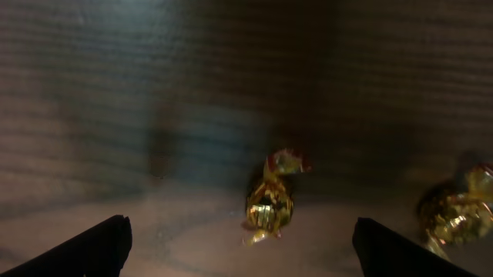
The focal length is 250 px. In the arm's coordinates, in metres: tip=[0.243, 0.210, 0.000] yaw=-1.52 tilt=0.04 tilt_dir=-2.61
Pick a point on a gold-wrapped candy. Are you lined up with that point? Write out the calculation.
Gold-wrapped candy: at (269, 201)
Going straight down, the gripper lands at: (245, 213)
Offset right in the image ≈ 0.009 m
Offset up in the image ≈ 0.007 m
Image right, in the arm's axes = (cos(yaw), sin(yaw)) = (cos(-1.52), sin(-1.52)) = (0.051, -0.999)
Image up, in the arm's axes = (-sin(yaw), cos(yaw)) = (0.999, 0.051)
Move = offset right × image right + offset up × image up = 0.009 × (0.051, -0.999) + 0.007 × (0.999, 0.051) = (0.007, -0.009) m
New position = tip + move = (0.243, 0.210) + (0.007, -0.009) = (0.250, 0.201) m
Distance to move = √(0.007² + (-0.009)²) = 0.011 m
Lined up (within 0.02 m)? 0.011 < 0.02, so yes
